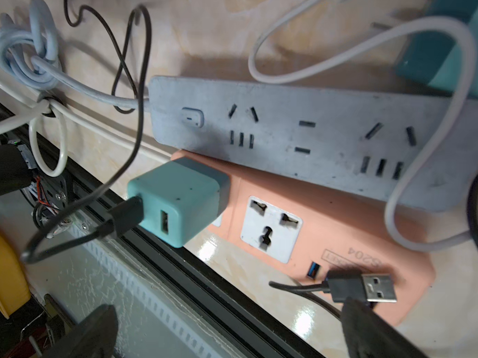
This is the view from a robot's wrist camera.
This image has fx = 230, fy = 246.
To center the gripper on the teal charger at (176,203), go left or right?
I'm going with left.

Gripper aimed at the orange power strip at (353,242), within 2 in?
No.

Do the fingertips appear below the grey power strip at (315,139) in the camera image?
Yes.

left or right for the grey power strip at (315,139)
Pretty sure it's right.

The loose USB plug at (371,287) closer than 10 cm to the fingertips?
Yes.

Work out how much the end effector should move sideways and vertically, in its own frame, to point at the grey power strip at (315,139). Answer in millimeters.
Move the gripper 43 mm to the right and 55 mm up.

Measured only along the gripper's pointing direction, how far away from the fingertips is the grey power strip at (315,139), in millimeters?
Roughly 52 mm ahead of the tips.

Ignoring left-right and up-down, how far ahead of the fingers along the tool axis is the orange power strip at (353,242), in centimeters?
3 cm more.

